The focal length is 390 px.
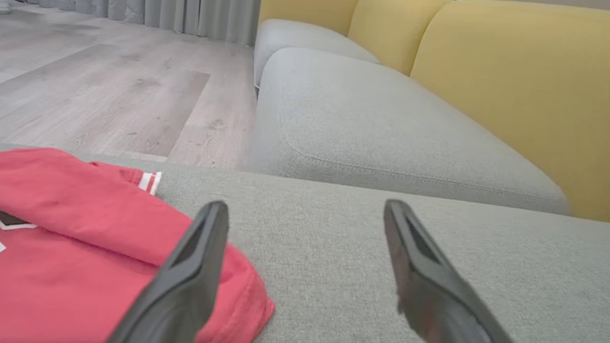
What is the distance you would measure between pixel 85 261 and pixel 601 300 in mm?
382

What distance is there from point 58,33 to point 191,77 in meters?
1.030

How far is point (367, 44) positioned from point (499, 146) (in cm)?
150.8

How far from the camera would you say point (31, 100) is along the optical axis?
1401 mm

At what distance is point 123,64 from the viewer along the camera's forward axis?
2082 millimetres

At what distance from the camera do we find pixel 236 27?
3433 millimetres

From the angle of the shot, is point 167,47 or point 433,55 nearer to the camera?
point 433,55

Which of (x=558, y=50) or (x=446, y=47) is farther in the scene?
(x=446, y=47)

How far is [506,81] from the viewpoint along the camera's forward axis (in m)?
1.037

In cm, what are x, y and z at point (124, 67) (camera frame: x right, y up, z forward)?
(-93.0, 53.6, 202.5)

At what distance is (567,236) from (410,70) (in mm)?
1369

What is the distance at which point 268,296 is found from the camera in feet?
0.776

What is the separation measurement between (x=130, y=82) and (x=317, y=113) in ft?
4.584

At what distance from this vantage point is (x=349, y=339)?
22.4cm

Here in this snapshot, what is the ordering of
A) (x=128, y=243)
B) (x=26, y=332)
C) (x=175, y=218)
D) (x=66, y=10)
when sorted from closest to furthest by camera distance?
(x=26, y=332), (x=128, y=243), (x=175, y=218), (x=66, y=10)

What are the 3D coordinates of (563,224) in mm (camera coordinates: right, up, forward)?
(317, -65, 473)

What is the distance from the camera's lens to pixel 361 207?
0.390 metres

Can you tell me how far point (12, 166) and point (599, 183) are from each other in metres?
0.880

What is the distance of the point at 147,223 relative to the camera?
238mm

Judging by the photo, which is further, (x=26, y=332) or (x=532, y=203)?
(x=532, y=203)

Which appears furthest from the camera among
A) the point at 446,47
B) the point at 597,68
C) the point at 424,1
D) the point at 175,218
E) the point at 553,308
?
the point at 424,1

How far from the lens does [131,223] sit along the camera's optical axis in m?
0.234

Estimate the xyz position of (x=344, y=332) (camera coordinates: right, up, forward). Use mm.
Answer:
(23, -95, 228)
